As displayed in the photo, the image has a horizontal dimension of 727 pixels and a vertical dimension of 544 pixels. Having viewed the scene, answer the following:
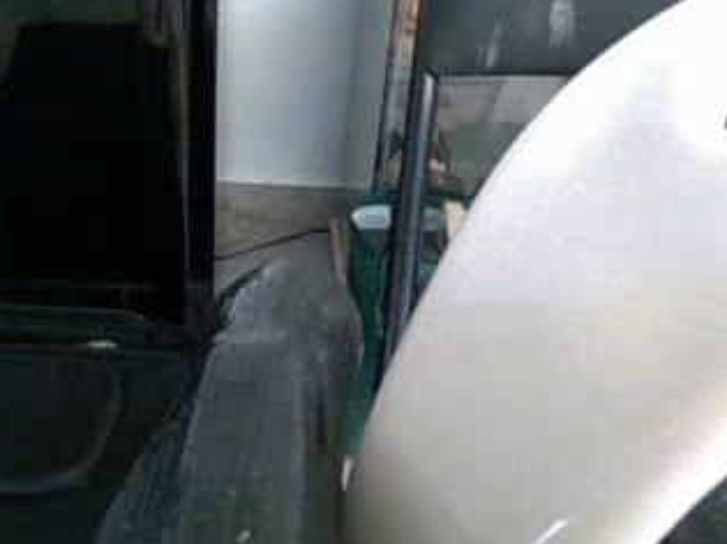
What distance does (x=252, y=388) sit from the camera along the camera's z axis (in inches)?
2.51

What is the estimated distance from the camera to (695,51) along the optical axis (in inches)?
2.46

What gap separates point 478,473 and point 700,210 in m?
0.02

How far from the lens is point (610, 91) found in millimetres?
64

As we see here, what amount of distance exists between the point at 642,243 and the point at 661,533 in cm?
1.8

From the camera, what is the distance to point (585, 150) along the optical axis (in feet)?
0.20

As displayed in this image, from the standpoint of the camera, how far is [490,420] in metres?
0.06

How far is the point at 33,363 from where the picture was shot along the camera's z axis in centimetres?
84.5

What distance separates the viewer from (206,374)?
6.9 centimetres

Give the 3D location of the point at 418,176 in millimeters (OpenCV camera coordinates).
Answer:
(38, -63, 625)

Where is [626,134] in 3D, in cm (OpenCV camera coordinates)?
(1.7, -0.9, 6.1)

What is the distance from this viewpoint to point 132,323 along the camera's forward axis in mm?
910

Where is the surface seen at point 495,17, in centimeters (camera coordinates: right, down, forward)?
(8.5, -16.3, 60.8)

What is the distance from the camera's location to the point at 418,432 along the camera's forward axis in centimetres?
6.3
